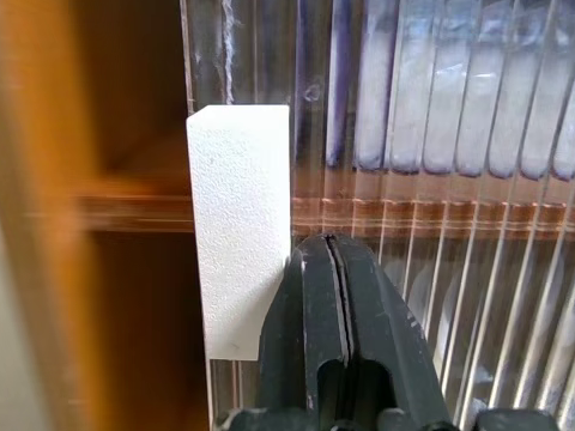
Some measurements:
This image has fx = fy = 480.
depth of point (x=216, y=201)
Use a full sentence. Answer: Point (x=216, y=201) appears at a camera distance of 93 mm.
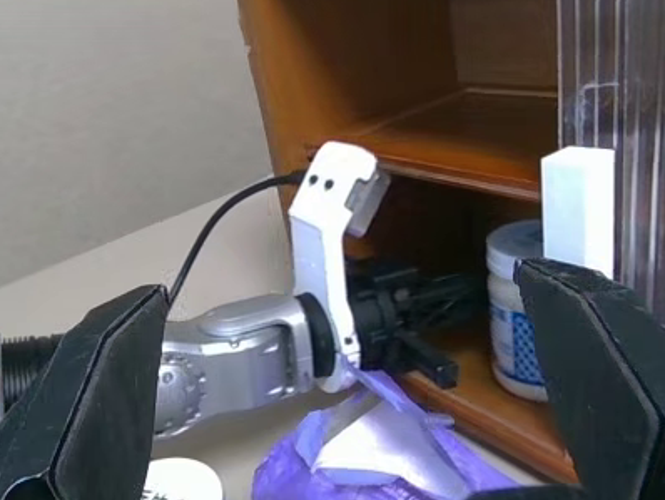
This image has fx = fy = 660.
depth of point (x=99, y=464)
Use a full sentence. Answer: Point (x=99, y=464) appears at a camera distance of 74 mm.
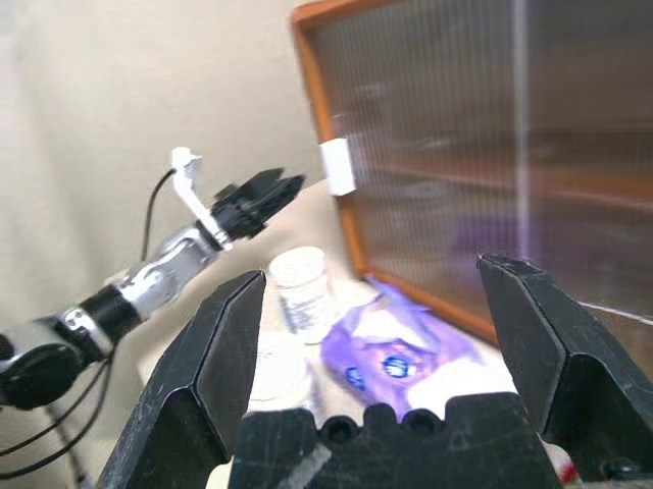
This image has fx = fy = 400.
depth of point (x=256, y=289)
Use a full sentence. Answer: Point (x=256, y=289) appears at a camera distance of 104 mm.
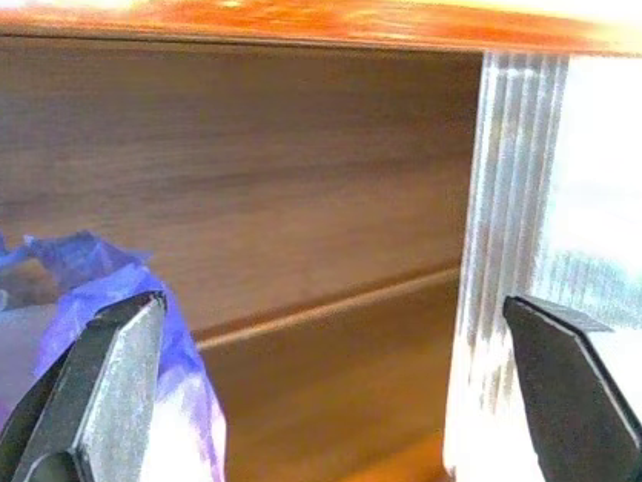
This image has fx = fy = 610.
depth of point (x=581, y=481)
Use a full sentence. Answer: Point (x=581, y=481) appears at a camera distance of 86 mm.
